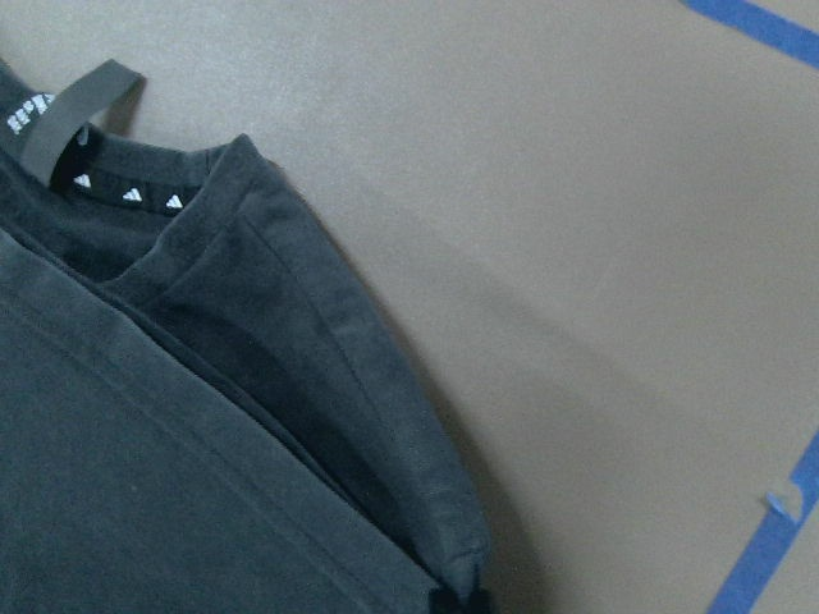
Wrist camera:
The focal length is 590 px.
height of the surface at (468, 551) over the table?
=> Its height is 17 mm.
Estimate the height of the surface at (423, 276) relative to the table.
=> Its height is 0 mm.
